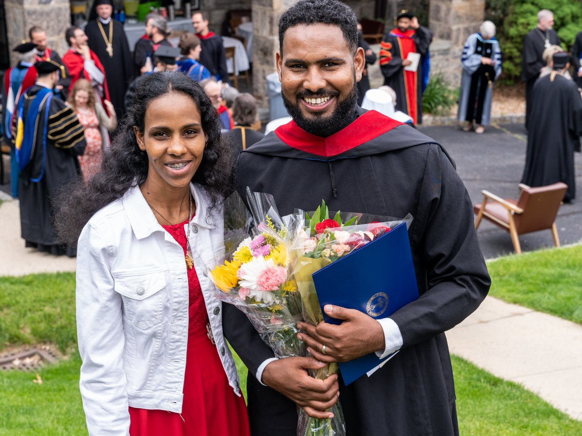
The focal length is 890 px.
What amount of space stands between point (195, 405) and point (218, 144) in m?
0.84

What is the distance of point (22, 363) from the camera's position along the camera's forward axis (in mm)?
7053

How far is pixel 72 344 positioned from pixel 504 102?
12247 mm

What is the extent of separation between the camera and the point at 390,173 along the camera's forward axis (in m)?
2.71

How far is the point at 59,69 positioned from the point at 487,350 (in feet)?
17.1

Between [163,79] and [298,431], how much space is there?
1.17 metres

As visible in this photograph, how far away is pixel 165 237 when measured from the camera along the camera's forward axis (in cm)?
273

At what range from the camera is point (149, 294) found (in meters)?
2.67

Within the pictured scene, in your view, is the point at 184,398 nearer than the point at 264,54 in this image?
Yes

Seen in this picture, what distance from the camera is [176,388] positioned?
279 cm

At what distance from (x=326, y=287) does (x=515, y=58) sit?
652 inches

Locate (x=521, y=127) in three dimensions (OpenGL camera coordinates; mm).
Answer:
(4116, 1612, -15760)

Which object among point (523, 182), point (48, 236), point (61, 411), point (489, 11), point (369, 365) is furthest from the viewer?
point (489, 11)

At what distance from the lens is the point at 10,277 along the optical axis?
845 centimetres

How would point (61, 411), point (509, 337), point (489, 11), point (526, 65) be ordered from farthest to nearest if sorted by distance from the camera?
1. point (489, 11)
2. point (526, 65)
3. point (509, 337)
4. point (61, 411)

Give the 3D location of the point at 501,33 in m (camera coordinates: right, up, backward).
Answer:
(4.31, 3.77, -18.12)

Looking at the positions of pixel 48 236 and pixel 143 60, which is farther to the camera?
pixel 143 60

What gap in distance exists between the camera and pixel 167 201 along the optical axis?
280cm

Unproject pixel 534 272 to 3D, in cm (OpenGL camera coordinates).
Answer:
(241, -54, -869)

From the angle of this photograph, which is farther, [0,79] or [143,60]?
[0,79]

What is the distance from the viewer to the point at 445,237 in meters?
2.65

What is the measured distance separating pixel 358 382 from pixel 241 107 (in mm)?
5613

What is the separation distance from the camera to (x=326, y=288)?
7.91ft
